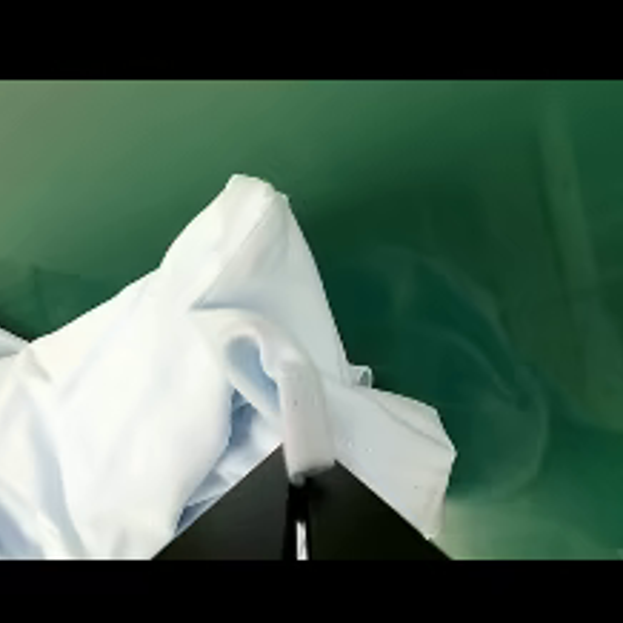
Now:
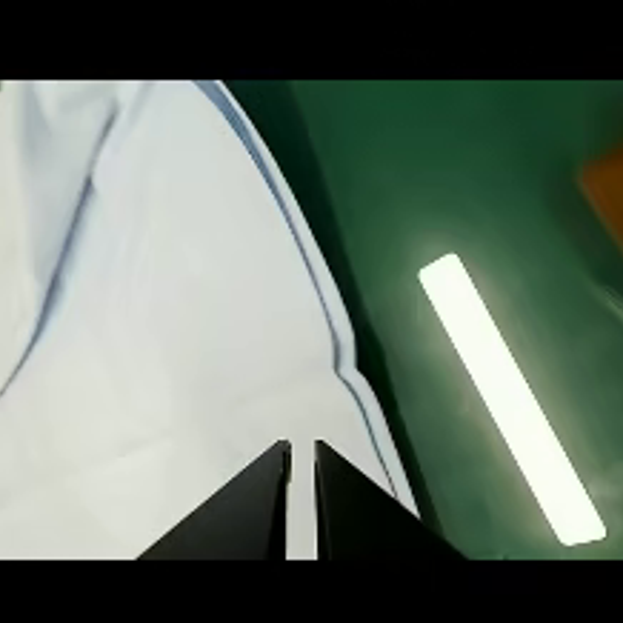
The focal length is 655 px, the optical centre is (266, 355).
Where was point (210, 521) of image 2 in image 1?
on the gripper
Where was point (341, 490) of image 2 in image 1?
on the gripper
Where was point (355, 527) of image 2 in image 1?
on the gripper
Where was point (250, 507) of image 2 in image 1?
on the gripper
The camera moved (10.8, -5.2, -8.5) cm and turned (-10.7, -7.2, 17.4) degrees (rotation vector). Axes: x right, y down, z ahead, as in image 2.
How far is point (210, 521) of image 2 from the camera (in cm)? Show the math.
In image 1: it moves with the camera, so can't triangulate
Estimated depth: about 14.2 cm
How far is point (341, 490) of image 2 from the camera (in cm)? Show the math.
In image 1: it moves with the camera, so can't triangulate
Estimated depth: about 15.9 cm
